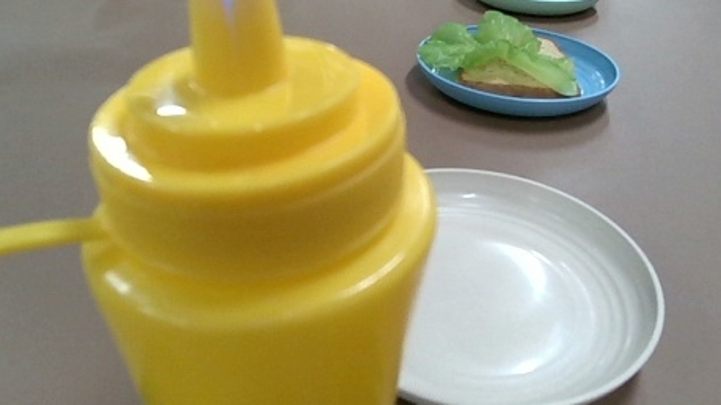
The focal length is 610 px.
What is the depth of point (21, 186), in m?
0.432
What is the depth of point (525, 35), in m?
0.605
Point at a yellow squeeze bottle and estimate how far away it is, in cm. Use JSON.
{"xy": [264, 215], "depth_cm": 5.9}
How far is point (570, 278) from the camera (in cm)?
36.3
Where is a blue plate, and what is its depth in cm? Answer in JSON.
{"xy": [596, 69], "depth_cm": 62.4}
